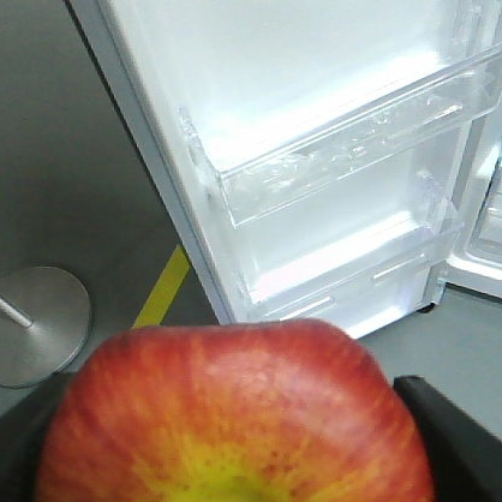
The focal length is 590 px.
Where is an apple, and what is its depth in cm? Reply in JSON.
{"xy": [239, 449], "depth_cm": 8.7}
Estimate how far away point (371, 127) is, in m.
0.502
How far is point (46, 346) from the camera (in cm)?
125.2
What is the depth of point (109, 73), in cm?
44.4
